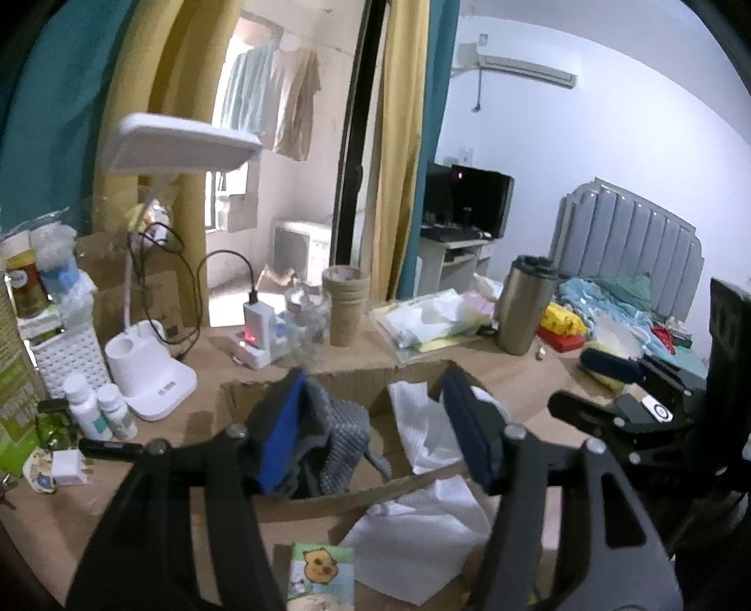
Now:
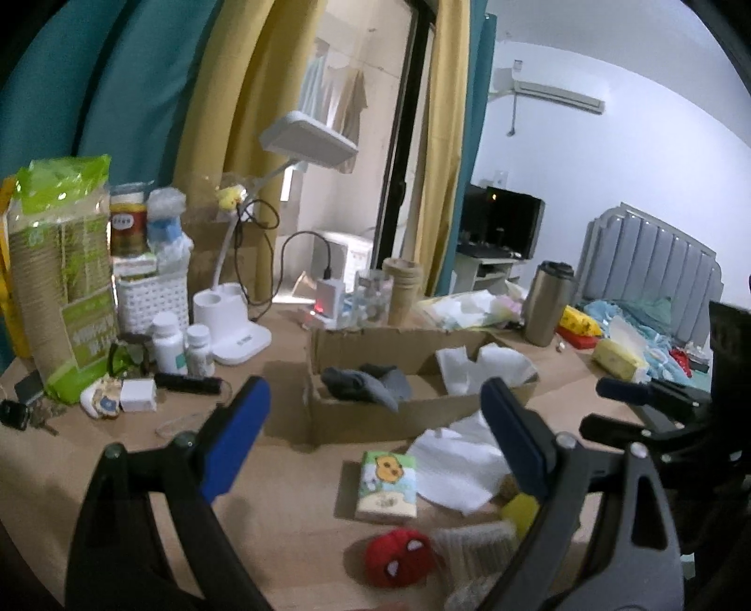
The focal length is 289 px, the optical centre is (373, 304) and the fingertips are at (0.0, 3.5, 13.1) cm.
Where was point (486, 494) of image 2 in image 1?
[443, 577]
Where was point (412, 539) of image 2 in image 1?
out of view
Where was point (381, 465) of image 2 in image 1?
[311, 562]
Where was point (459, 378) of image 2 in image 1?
[417, 424]
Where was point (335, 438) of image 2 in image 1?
[260, 516]
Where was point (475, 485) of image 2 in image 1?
[429, 568]
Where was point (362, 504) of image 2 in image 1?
[291, 606]
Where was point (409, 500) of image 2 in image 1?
[344, 601]
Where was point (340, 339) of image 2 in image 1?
[259, 392]
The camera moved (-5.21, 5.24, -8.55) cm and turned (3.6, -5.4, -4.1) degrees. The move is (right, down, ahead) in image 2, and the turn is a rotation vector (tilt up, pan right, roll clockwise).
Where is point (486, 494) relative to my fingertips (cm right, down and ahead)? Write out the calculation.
Same point in image 1: (443, 577)
Lens distortion: too large to triangulate
Estimated depth ≈ 21.1 cm
Right of the camera ≈ 10.6 cm
Down from the camera ≈ 17.7 cm
Offset = (right, down, depth) − fingertips = (10.6, 17.7, 21.1) − (0.0, 3.5, 13.1) = (10.6, 14.2, 8.0) cm
If I closed now, would that point be between the fingertips? no
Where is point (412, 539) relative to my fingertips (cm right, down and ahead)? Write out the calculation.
Same point in image 1: out of view, so can't triangulate
Estimated depth ≈ 15.2 cm
Right of the camera ≈ 2.8 cm
Down from the camera ≈ 16.7 cm
Offset = (right, down, depth) − fingertips = (2.8, 16.7, 15.2) − (0.0, 3.5, 13.1) = (2.8, 13.2, 2.1) cm
If I closed now, would that point be between the fingertips? no
